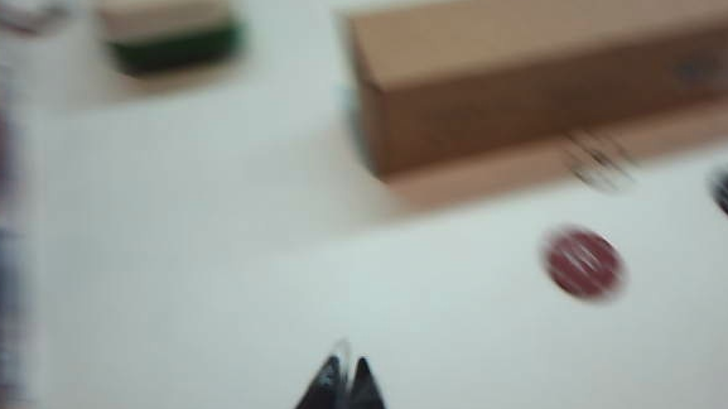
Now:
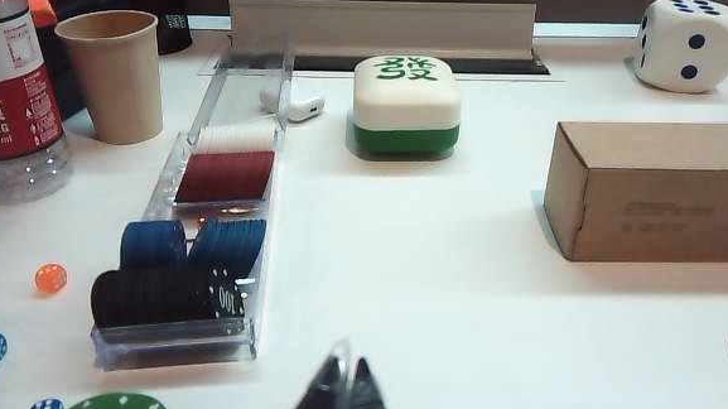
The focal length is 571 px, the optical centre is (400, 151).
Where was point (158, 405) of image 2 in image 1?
out of view
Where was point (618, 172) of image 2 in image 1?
[410, 87]
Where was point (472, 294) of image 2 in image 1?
[273, 249]
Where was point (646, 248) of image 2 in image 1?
[455, 147]
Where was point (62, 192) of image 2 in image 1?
out of view
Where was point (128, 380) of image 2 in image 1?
out of view
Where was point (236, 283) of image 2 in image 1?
out of view
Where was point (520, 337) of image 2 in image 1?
[326, 292]
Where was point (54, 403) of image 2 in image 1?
out of view
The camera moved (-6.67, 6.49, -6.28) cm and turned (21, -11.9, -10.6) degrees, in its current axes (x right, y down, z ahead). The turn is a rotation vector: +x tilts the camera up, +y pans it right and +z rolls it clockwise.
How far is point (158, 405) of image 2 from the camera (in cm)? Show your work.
Same point in image 1: out of view, so can't triangulate
Depth by eye ≈ 25.7 cm
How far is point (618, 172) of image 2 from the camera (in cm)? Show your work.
Same point in image 1: (410, 87)
Lens distortion: small
Corrected for the turn = (410, 87) rotated by (-21, 11.9, 10.6) degrees = (526, 315)
Disparity in y = 315 - 172 = 143 px
Pixels from centre = 315 - 151 = 164 px
Depth = (focal length × move down - pixels from centre × move ahead) / disparity = (571 × 6.49 - 164 × (-6.28)) / 143 = (3705.79 - (-1029.92)) / 143 = 4735.71 / 143 = 33.1 cm
